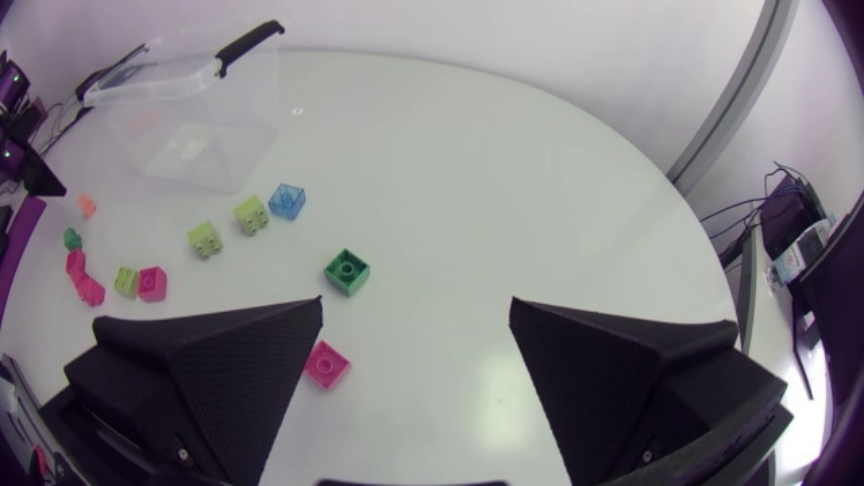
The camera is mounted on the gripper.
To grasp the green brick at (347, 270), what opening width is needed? 3.8 centimeters.
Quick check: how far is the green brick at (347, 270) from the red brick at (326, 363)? 9.3 centimeters.
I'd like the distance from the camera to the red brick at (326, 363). 23.0 centimeters.
